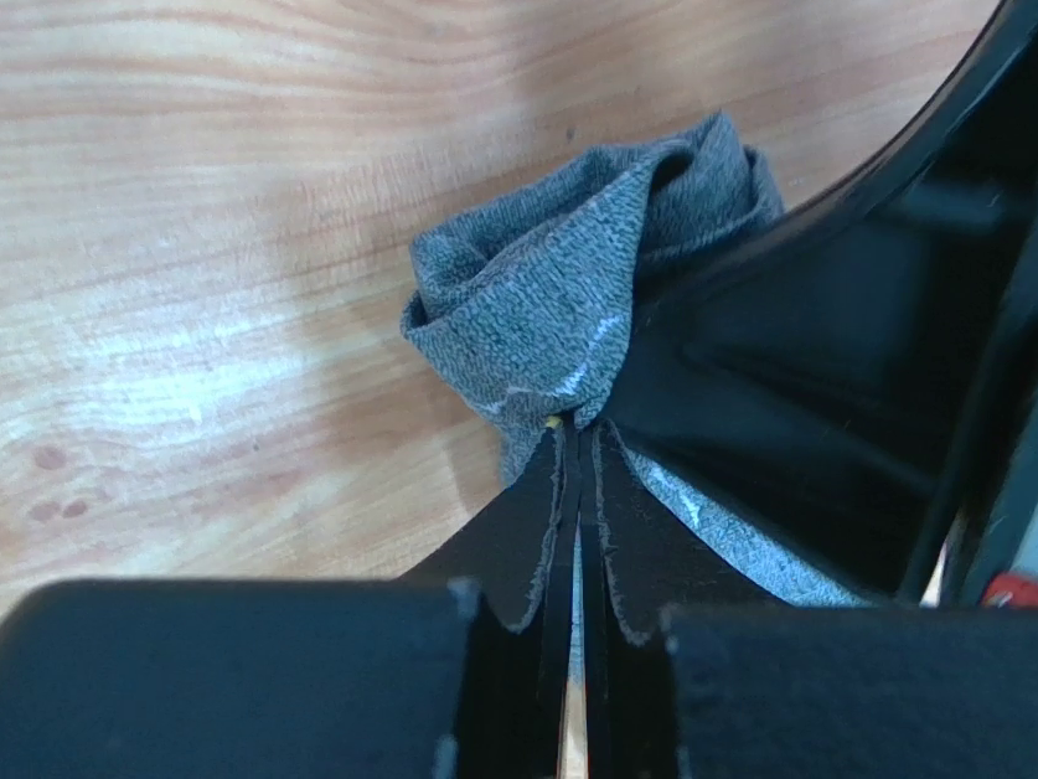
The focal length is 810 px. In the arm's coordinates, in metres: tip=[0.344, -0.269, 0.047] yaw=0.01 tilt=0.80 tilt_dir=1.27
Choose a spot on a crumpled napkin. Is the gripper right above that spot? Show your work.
Crumpled napkin: at (571, 285)
Going straight down, the gripper lands at: (533, 404)
Offset right in the picture: about -0.005 m (as if seen from straight overhead; perspective puts the point's pixel right of the landing spot)
Offset up in the picture: about 0.029 m
Picture right, in the arm's axes = (cos(yaw), sin(yaw)) = (cos(0.01), sin(0.01)) = (1.000, 0.010)
Picture up, in the arm's axes = (-sin(yaw), cos(yaw)) = (-0.010, 1.000)
Move = offset right * picture right + offset up * picture up = -0.005 * (1.000, 0.010) + 0.029 * (-0.010, 1.000) = (-0.005, 0.029) m
Target = tip + move = (0.344, -0.269) + (-0.005, 0.029) = (0.339, -0.240) m
Length of the move = sqrt((-0.005)^2 + 0.029^2) = 0.029 m
Lined up (within 0.02 m)? 0.029 >= 0.02, so no
